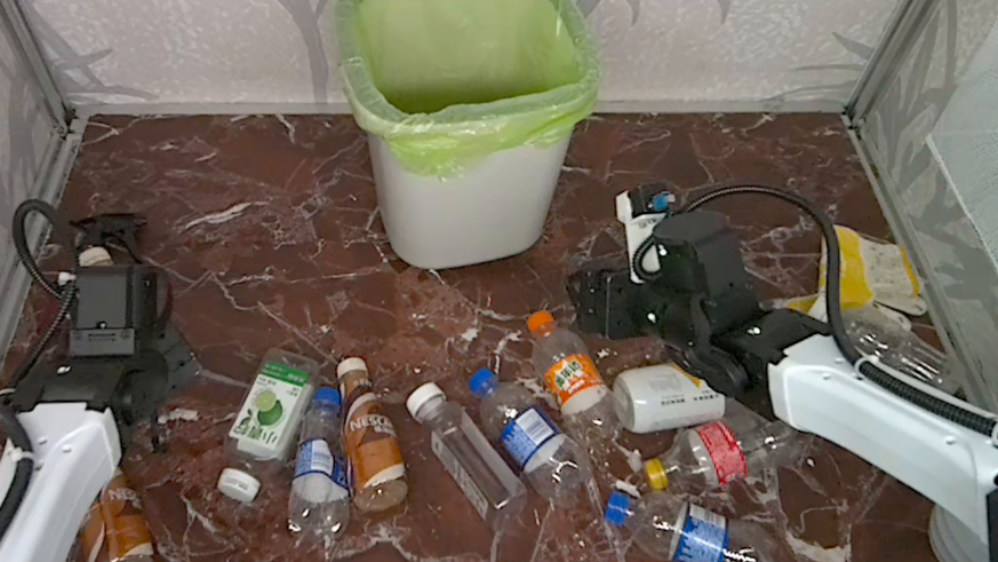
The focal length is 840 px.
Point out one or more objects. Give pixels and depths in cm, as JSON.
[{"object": "white trash bin", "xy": [477, 214], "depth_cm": 103.5}]
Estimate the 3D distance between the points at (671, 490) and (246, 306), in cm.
53.0
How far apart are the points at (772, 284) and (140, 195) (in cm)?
83.8
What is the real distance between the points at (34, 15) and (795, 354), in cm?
101.8
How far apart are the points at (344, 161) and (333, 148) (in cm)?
3.1
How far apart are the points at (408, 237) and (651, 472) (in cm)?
37.6
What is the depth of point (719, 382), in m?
0.66
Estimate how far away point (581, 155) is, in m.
1.20
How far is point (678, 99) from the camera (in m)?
1.28
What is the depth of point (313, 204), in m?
1.14
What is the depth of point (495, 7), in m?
1.00
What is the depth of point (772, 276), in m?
1.06
